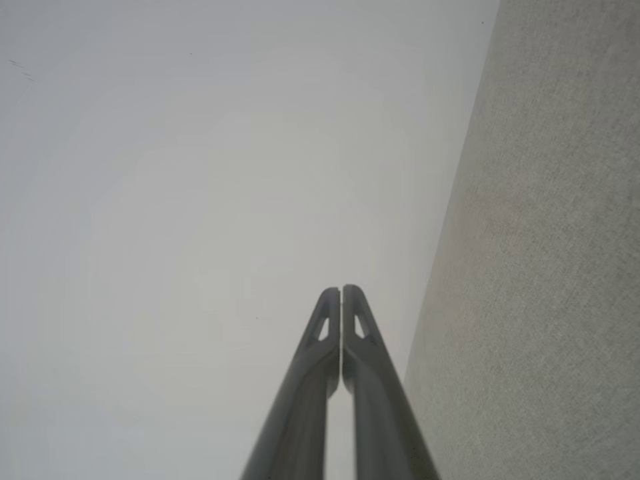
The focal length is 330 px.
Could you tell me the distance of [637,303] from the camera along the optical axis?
138 mm

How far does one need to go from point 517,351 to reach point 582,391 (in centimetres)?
6.5

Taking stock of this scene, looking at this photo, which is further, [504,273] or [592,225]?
[504,273]

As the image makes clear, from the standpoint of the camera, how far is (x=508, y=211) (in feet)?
0.834

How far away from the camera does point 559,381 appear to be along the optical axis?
0.615 ft

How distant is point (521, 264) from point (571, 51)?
141mm

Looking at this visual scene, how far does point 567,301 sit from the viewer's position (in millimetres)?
182

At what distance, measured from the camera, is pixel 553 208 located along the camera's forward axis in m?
0.198

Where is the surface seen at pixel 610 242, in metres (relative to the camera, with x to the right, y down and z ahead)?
(0.145, 0.001, 0.153)

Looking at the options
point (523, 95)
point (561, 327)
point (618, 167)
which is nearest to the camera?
point (618, 167)

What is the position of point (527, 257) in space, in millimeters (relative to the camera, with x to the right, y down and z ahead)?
(148, 12, 225)

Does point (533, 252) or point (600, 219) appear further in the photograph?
point (533, 252)

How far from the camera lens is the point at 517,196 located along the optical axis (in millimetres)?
243

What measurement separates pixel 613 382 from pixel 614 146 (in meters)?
0.117

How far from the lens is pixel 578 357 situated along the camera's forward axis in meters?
0.173

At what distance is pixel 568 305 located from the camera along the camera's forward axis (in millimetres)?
182

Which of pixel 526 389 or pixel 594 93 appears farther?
pixel 526 389

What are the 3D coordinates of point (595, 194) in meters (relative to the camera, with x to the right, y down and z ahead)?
(0.146, -0.024, 0.162)

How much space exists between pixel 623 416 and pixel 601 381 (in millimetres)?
18

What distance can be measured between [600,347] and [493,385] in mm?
128

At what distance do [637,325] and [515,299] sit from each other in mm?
102

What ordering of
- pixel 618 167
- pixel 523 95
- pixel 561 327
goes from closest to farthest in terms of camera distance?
pixel 618 167 → pixel 561 327 → pixel 523 95

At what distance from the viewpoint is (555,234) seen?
194 mm
